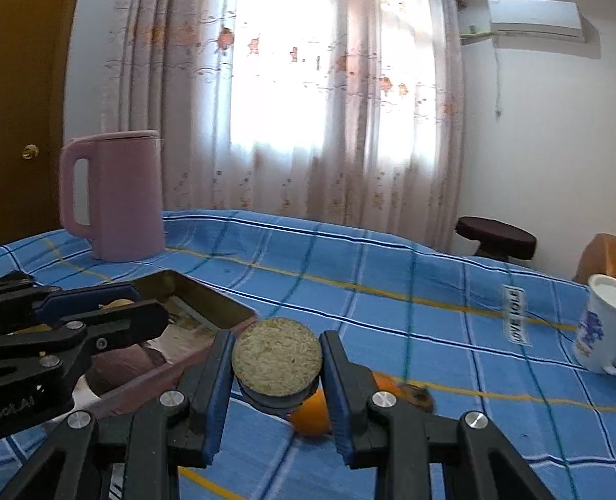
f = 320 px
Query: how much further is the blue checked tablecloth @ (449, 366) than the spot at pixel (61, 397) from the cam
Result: 215 mm
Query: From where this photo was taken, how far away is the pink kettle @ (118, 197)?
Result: 426 mm
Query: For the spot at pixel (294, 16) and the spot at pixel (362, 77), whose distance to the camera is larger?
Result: The spot at pixel (362, 77)
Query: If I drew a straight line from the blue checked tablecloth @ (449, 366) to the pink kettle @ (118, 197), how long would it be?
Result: 508 mm
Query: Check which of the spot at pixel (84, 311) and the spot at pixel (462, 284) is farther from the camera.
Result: The spot at pixel (462, 284)
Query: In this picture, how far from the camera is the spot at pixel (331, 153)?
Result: 1464 mm
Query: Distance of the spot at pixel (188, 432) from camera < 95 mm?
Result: Yep
